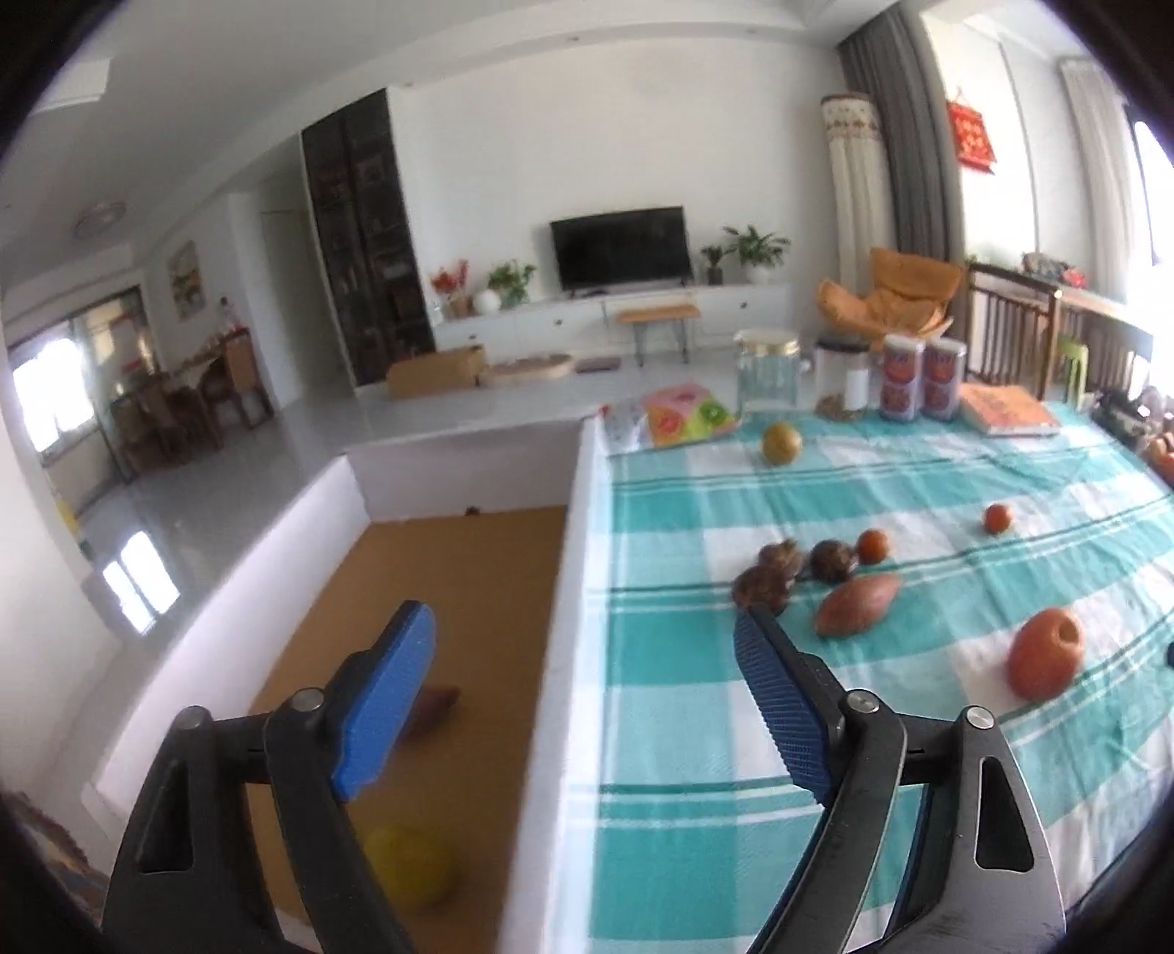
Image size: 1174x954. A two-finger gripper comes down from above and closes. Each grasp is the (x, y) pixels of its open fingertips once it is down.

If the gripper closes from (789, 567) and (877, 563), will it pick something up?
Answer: No

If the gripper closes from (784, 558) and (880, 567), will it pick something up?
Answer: No

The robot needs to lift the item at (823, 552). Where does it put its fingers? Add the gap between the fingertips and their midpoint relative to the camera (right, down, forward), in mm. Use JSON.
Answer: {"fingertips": [[801, 545], [869, 580]], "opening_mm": 73, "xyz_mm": [214, 64, 337]}

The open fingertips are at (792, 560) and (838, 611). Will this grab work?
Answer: No

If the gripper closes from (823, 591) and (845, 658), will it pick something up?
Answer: Yes

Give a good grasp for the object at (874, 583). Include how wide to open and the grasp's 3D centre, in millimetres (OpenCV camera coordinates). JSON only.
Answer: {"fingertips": [[803, 600], [886, 649]], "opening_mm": 79, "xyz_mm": [192, 101, 281]}

